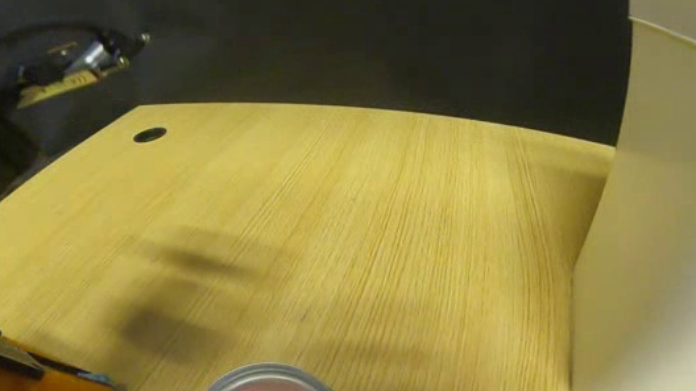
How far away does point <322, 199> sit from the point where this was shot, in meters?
Depth: 0.437 m.
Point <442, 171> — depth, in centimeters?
Point <442, 171> sits about 47.1 cm away.
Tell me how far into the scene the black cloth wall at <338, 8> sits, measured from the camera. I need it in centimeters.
It's 50.0 cm away.
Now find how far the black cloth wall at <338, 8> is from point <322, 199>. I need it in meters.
Somewhere around 0.290 m.
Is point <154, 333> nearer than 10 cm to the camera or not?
no
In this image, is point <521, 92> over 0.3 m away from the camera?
yes
